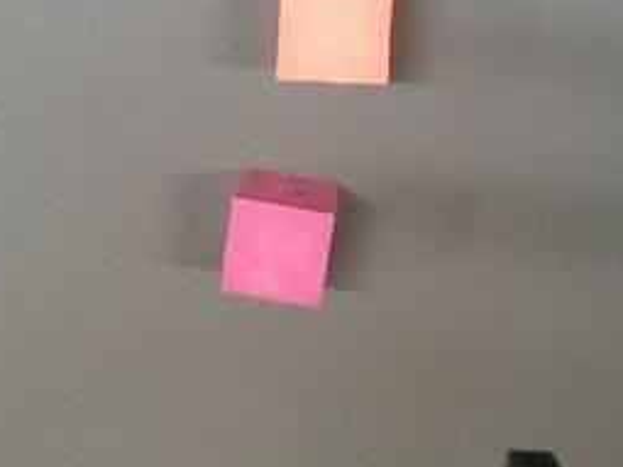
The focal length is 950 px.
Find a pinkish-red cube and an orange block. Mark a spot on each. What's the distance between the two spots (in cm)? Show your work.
Pinkish-red cube: pixel (282, 213), depth ≈ 55.4 cm
Orange block: pixel (335, 11), depth ≈ 50.8 cm
Offset in the image plane ≈ 11.5 cm
Depth offset = 55.4 - 50.8 = 4.6 cm
Distance = sqrt(offset in the image plane^2 + depth offset^2) = sqrt(11.5^2 + 4.6^2) = 12.4 cm
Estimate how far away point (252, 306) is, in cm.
62.2
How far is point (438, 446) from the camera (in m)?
0.636
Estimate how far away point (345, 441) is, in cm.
64.1
